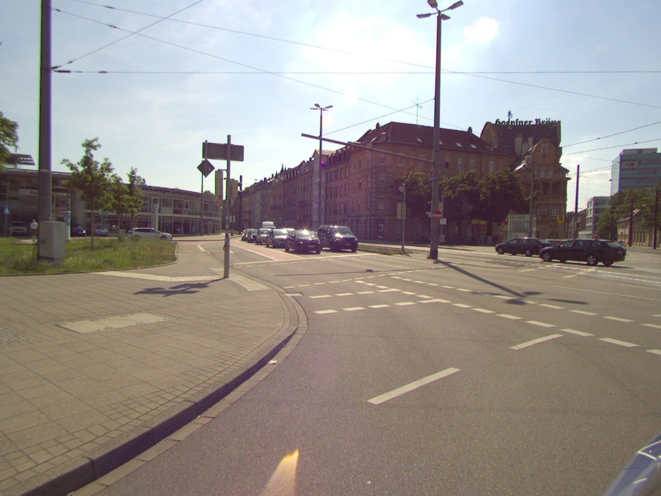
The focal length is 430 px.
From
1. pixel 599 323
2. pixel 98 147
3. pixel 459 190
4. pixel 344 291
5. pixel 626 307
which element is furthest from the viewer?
pixel 459 190

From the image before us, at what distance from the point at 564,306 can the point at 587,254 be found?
742 inches

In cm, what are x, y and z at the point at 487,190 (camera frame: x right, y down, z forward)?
(2362, -843, 6579)

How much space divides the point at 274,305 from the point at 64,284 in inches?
214

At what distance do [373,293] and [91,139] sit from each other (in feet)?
57.5

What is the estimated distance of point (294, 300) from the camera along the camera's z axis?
9.77 m

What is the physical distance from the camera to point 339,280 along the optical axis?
13829 mm

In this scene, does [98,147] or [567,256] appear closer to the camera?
[98,147]

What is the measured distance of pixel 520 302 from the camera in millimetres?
9833

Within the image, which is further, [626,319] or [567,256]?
[567,256]

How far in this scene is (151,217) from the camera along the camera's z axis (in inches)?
2404

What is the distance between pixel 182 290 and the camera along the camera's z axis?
33.5ft

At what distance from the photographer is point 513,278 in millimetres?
14955

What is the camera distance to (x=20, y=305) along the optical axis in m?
7.46

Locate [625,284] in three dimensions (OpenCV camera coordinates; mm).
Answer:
(9378, 1104, 14128)

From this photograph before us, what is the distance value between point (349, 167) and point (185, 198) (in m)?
29.9

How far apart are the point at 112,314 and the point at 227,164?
7.45 metres

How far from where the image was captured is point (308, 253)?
26998mm

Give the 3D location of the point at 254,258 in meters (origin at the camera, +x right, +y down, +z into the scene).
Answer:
(-4.04, 0.54, 22.49)

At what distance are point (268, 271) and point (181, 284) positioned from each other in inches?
223

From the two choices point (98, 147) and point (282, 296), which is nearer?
point (282, 296)

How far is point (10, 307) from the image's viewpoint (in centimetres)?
726

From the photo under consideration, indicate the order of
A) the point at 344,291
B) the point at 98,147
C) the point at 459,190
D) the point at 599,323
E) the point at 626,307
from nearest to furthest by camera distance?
the point at 599,323
the point at 626,307
the point at 344,291
the point at 98,147
the point at 459,190
